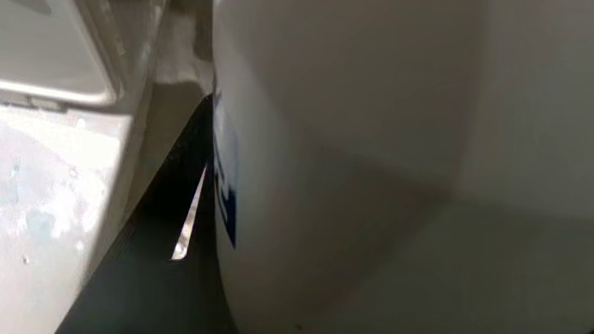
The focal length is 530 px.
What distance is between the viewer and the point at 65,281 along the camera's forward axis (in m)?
0.39

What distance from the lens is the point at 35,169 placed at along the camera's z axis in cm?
39.2

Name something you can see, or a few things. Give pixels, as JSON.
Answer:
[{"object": "bottle", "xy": [474, 83]}]

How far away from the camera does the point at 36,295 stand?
1.252ft

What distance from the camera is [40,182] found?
391mm

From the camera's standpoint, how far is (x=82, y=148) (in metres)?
0.40

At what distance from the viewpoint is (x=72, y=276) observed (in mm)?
389
